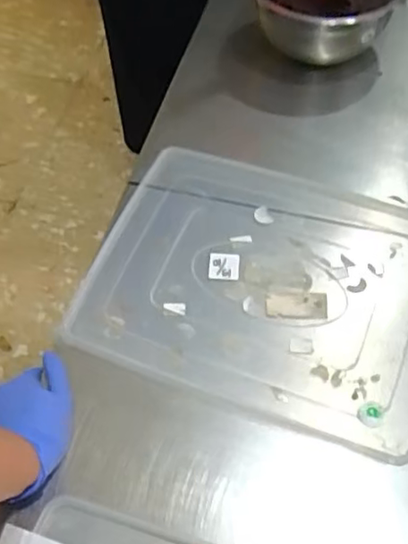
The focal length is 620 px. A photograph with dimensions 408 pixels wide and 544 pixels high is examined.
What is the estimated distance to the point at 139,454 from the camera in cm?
55.7

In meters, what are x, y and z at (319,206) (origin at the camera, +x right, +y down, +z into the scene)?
(0.129, -0.073, 0.708)

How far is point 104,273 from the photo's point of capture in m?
0.656

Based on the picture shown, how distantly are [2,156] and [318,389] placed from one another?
137.0 centimetres

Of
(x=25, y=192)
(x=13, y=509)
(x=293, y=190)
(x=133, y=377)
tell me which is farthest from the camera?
(x=25, y=192)

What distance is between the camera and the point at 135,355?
1.974ft

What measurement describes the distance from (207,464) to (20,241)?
3.774ft

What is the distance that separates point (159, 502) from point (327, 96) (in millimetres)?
549

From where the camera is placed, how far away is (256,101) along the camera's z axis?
0.848 meters

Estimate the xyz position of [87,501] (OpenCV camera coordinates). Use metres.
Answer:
(-0.101, 0.200, 0.533)

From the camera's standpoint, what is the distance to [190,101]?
0.810 metres

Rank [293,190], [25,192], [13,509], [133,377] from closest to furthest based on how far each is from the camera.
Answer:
[13,509] → [133,377] → [293,190] → [25,192]

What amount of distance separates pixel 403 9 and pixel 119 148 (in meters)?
1.000

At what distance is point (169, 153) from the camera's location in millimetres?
744

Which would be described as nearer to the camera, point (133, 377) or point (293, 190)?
point (133, 377)

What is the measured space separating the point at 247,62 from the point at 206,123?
145 millimetres

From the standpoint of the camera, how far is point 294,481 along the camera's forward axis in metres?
0.551

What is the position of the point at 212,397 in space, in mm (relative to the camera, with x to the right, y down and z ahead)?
(8, 118, 584)

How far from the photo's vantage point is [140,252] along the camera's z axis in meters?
0.670

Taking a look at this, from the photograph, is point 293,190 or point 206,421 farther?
point 293,190

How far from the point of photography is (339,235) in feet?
2.261

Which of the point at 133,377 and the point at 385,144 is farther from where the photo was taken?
the point at 385,144

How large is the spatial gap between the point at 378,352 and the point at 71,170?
4.200ft
